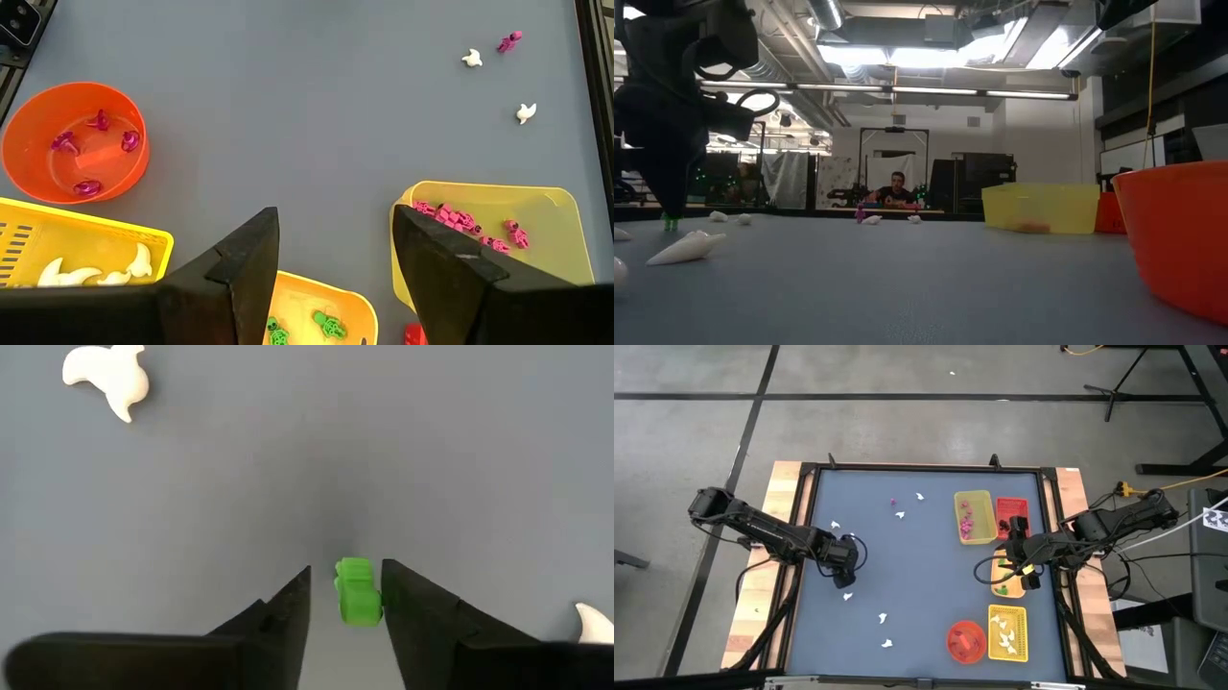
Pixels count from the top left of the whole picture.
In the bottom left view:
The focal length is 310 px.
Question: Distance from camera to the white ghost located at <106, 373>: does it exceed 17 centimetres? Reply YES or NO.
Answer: NO

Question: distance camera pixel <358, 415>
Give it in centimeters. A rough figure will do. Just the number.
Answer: 11

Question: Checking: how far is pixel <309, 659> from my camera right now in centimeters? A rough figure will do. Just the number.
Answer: 13

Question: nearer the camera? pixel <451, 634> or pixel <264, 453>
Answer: pixel <451, 634>

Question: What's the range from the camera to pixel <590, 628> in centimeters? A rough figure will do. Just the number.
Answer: 12

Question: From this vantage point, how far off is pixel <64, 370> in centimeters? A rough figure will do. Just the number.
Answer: 10

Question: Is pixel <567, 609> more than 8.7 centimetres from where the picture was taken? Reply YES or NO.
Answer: YES

